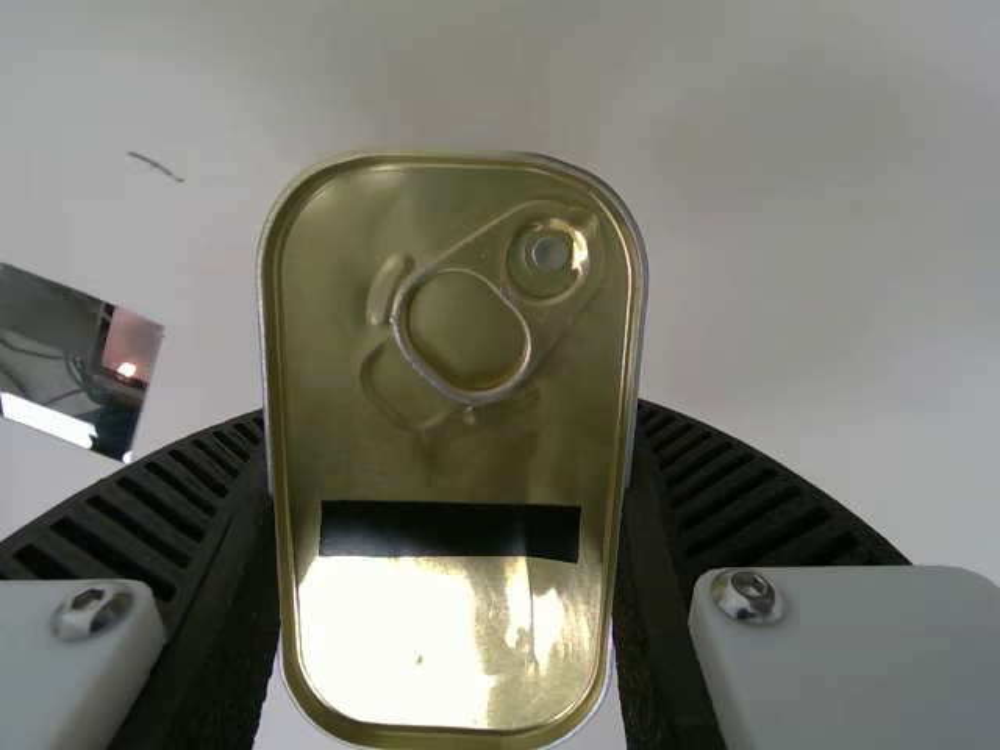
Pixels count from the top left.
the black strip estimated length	3.9 cm
